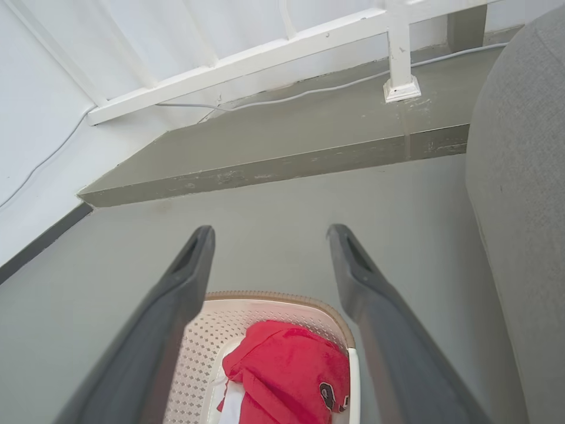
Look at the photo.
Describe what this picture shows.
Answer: A gripper with two dark fingers is held above a light-coloured perforated basket with red fabric in it, on a grey floor near a raised ledge with a white railing and a grey padded piece of furniture.
Distance of the spot at x=348, y=46 from the lens?
Answer: 79.8 centimeters
Given the spot at x=84, y=186 and the basket @ x=249, y=296, return the one closer to the camera.
Answer: the basket @ x=249, y=296
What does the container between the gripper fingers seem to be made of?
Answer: It seems to be made of plastic.
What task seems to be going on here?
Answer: The gripper seems to be handling laundry, either picking up a piece of clothing or placing it in a basket.
